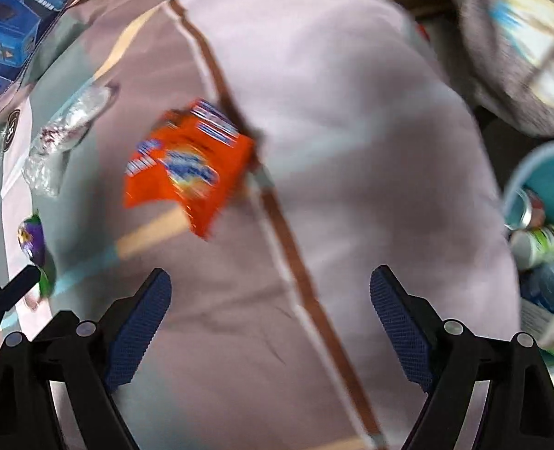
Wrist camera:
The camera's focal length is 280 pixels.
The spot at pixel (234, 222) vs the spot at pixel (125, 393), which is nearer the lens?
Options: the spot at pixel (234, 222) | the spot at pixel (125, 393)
the spot at pixel (234, 222)
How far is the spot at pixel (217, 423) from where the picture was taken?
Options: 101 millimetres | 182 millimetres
182 millimetres
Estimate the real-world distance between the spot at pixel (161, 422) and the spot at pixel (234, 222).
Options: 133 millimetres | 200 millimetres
200 millimetres
